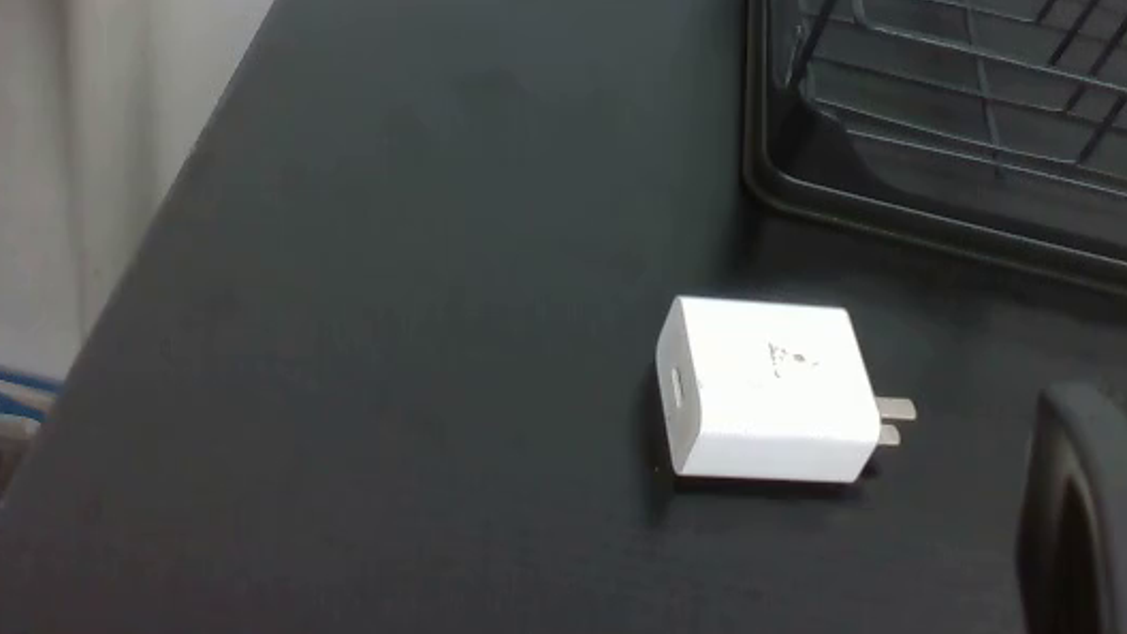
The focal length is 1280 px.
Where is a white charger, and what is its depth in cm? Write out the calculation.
Location: (767, 393)
Edge pixels: (661, 385), (872, 394)
Size in the image = √((872 − 661)² + (394 − 385)²) = 211 px
Actual size ≈ 6.0 cm
Distance = focal length × actual size / size in the image = 1280 × 6.0 / 211 = 36.4 cm
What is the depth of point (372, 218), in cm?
41.1
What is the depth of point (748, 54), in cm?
53.0
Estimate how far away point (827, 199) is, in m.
0.46
